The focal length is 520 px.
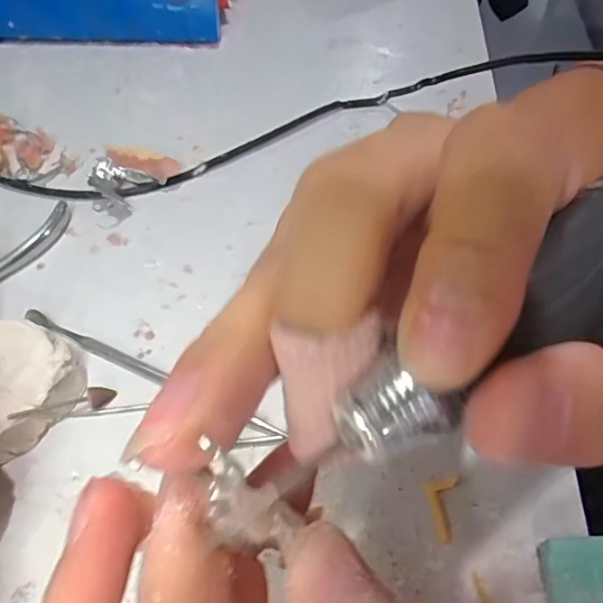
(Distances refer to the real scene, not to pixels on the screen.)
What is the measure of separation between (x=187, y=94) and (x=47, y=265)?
0.595ft

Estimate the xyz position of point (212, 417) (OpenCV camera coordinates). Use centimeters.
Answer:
(-1.4, 1.8, 8.2)

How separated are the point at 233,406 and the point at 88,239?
10.58 inches

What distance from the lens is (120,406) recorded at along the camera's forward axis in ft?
0.831

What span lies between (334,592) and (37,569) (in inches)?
7.07

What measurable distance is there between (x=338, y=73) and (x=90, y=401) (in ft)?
1.026

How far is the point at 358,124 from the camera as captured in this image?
371mm

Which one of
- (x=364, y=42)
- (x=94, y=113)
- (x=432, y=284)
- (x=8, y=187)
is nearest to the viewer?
(x=432, y=284)

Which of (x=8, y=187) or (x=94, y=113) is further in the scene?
(x=94, y=113)

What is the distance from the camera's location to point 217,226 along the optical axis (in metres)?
0.320

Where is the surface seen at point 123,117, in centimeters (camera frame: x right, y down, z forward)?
(-12.7, -13.2, 38.3)

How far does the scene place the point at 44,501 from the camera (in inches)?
9.06

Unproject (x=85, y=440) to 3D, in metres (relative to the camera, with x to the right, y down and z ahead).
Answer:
(-0.098, 0.064, 0.243)

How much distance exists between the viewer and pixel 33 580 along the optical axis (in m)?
0.212

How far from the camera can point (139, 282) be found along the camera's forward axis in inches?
11.67

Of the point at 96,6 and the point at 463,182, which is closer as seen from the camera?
the point at 463,182

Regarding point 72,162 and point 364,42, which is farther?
point 364,42

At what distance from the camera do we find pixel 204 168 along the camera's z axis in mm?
347

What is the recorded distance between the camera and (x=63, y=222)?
1.075 feet

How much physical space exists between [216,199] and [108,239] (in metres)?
0.069

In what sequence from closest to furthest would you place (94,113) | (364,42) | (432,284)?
(432,284) → (94,113) → (364,42)

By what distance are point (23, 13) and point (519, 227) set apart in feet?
1.620

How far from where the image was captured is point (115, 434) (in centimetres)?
24.5
